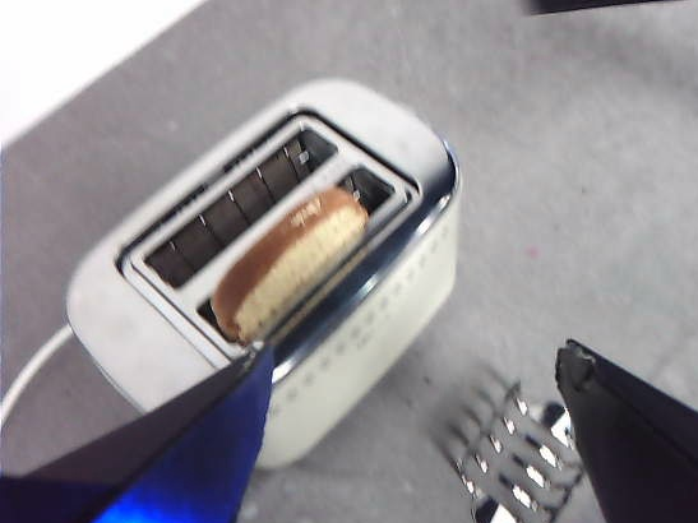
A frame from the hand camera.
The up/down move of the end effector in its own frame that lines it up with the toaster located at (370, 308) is 9.3 cm down.
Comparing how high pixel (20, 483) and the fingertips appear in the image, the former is lower.
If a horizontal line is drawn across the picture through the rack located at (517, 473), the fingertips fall above it.
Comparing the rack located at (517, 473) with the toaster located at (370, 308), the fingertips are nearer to the toaster.
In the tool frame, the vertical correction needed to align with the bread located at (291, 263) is 5.4 cm down.
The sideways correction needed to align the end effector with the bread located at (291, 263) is 7.2 cm left.
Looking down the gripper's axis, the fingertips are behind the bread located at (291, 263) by 18.9 cm.
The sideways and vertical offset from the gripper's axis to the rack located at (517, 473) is 7.9 cm right and 26.1 cm down.
